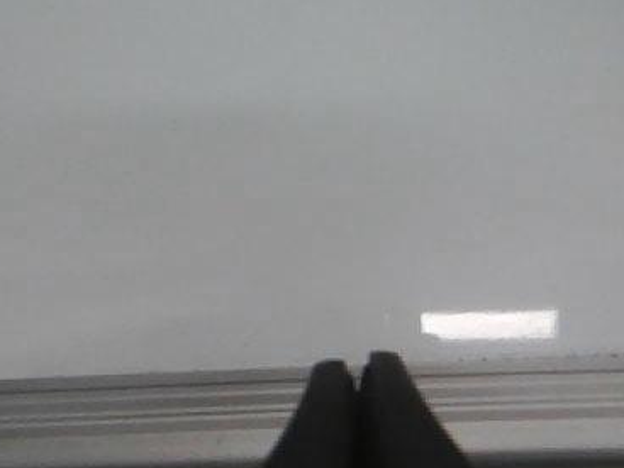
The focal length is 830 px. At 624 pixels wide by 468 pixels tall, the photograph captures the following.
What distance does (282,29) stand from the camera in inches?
7.30

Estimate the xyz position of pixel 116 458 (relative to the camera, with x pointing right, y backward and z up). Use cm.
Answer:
(-4.0, -17.9, -4.6)

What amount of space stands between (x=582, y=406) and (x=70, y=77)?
13.4 cm

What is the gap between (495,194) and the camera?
7.24 inches

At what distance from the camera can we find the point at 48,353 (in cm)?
18.5

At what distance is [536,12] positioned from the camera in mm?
183

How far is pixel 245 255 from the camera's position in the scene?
18.6 centimetres

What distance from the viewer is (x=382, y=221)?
185 millimetres

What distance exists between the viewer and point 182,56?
186 mm

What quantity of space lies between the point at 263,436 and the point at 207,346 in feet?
0.075

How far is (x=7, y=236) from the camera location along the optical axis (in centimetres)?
18.7

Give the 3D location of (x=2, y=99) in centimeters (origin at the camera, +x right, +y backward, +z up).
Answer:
(-6.8, -18.7, 3.0)

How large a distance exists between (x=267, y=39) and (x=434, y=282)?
0.066 metres

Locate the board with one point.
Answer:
(353, 111)

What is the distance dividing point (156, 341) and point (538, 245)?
8.7 centimetres
